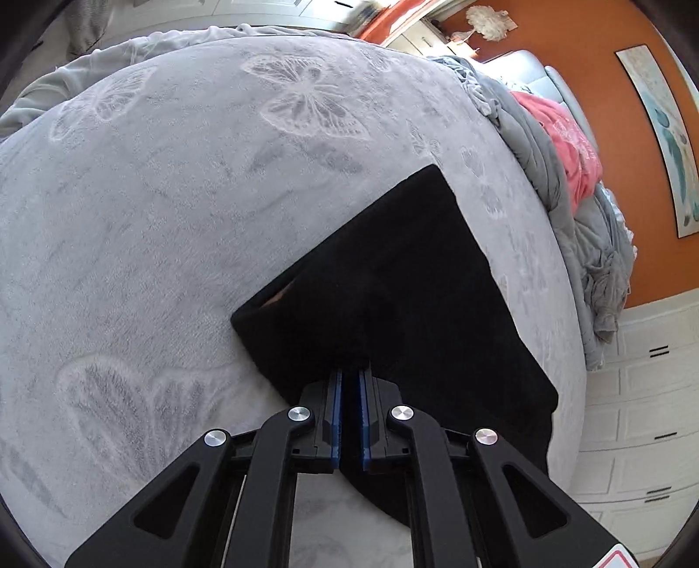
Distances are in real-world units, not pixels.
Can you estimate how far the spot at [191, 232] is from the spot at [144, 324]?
Around 4.5 centimeters.

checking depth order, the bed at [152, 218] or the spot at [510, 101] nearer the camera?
I'd say the bed at [152, 218].

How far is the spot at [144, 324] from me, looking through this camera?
Looks like 8.5 centimeters.

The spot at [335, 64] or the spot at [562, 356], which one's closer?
The spot at [335, 64] is nearer the lens.

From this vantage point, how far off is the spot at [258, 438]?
Estimated at 6.4 centimeters.

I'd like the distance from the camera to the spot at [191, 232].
About 10.3 centimeters from the camera.

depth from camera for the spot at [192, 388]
I'd estimate 9.2 centimeters.

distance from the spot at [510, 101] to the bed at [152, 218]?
roughly 104.0 centimeters

